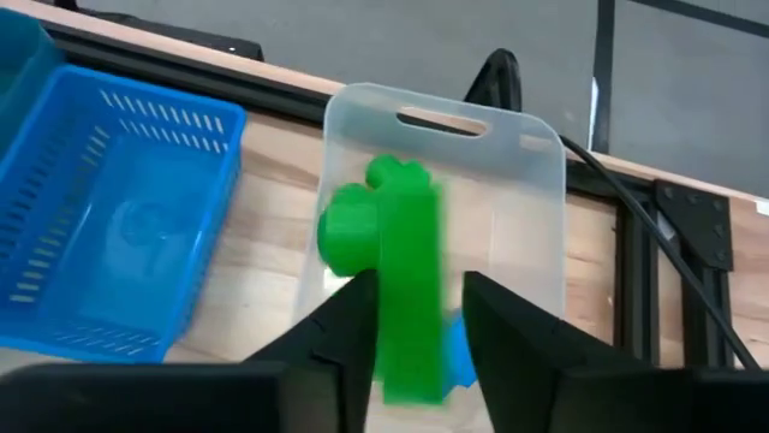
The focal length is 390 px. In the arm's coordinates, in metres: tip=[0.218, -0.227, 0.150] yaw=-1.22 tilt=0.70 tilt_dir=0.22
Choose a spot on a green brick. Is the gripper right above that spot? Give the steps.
Green brick: pixel (403, 283)
Spot straight below the gripper: (422, 284)
Error right in the image ≈ -0.006 m
Error up in the image ≈ 0.000 m
Image right, in the arm's axes = (cos(yaw), sin(yaw)) = (cos(-1.22), sin(-1.22)) = (0.344, -0.939)
Image up, in the arm's axes = (-sin(yaw), cos(yaw)) = (0.939, 0.344)
Move = error right × image right + error up × image up = -0.006 × (0.344, -0.939) + 0.000 × (0.939, 0.344) = (-0.002, 0.006) m
New position = tip + move = (0.218, -0.227) + (-0.002, 0.006) = (0.216, -0.221) m
Distance to move = √((-0.002)² + 0.006²) = 0.006 m
Lined up (within 0.02 m)? 0.006 < 0.02, so yes
